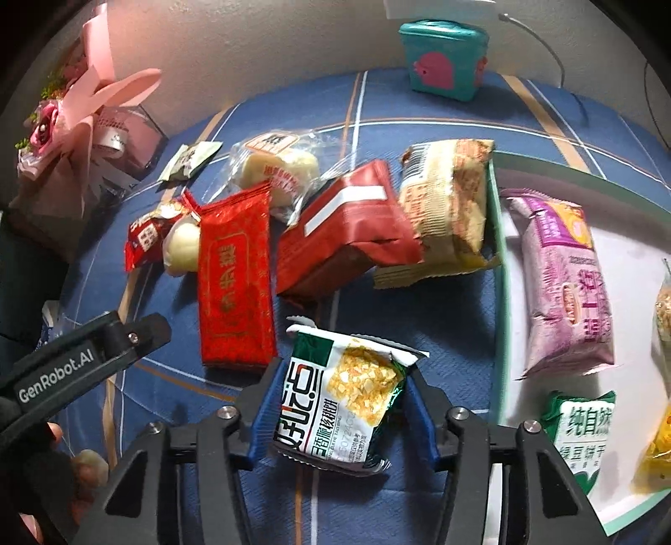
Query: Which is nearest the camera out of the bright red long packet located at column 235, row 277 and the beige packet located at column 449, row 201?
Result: The beige packet is closer.
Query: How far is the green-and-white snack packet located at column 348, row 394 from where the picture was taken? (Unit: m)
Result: The depth is 0.100 m.
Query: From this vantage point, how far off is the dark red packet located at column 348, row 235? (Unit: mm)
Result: Close to 106 mm.
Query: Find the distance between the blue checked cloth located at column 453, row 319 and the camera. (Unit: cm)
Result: Close to 12.8 cm.
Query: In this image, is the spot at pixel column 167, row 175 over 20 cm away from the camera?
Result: yes
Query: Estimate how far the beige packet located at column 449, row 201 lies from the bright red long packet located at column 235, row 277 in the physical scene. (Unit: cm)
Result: About 12.1 cm.
